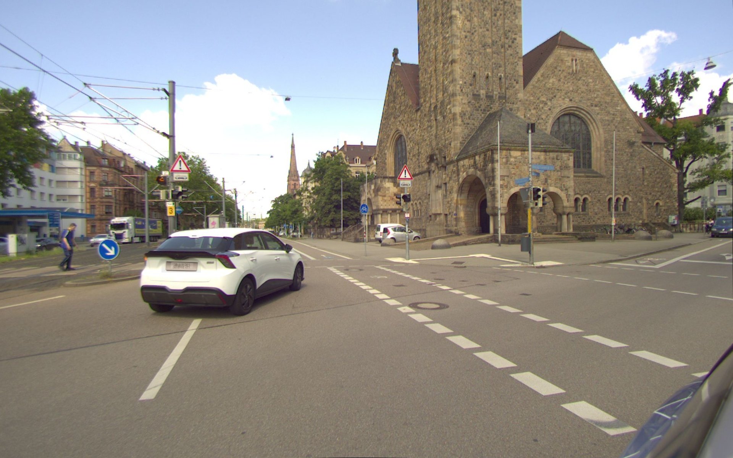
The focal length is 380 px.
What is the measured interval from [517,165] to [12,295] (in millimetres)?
27371

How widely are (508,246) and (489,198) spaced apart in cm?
553

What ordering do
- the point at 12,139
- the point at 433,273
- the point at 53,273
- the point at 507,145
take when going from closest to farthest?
the point at 433,273
the point at 53,273
the point at 507,145
the point at 12,139

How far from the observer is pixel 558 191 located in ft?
92.8

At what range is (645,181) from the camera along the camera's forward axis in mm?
39748

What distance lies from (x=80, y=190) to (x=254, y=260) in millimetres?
91974

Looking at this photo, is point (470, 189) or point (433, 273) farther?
point (470, 189)

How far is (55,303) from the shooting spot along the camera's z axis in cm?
774

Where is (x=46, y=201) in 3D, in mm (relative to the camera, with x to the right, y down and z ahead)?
(-61863, -4390, 74466)

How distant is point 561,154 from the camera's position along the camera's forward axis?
28.2m

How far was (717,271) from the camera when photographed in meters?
11.8

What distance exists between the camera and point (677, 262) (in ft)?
48.8

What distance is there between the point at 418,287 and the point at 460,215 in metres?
23.8

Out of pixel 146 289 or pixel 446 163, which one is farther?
pixel 446 163

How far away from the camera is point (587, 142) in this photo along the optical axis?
127ft

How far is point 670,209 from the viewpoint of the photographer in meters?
42.1

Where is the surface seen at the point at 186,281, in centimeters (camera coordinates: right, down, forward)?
(-278, 87, 600)

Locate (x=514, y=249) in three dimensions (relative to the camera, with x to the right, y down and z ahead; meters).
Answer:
(8.63, 1.34, 21.47)

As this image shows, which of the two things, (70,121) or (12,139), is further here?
(12,139)

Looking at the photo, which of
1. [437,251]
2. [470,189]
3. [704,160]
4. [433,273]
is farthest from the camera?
[704,160]

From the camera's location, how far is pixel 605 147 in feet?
126

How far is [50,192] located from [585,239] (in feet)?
304

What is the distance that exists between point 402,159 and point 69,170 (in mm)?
73194
